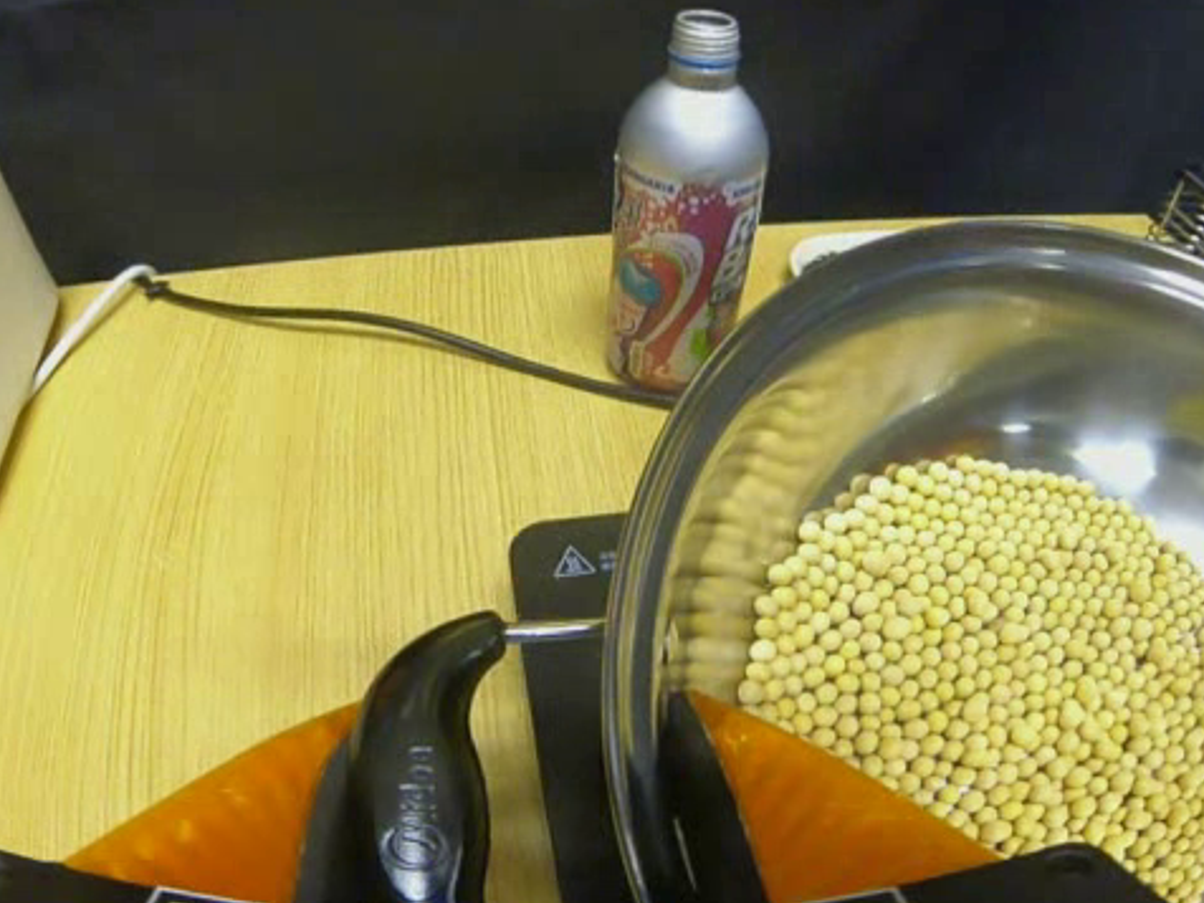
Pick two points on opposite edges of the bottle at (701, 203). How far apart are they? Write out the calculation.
Real size ≈ 5.3 cm
Edges: (614, 201), (758, 205)
Apparent size = √((758 − 614)² + (205 − 201)²) = 144 px
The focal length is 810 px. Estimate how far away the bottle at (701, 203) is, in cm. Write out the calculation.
Depth = focal length × real size ÷ apparent size = 810 × 5.3 ÷ 144 = 29.8 cm
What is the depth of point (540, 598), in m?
0.238
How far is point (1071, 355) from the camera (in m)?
0.192
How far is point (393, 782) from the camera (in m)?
0.101
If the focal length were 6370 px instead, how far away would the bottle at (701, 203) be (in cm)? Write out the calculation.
Depth = focal length × real size ÷ apparent size = 6370 × 5.3 ÷ 144 = 234.5 cm
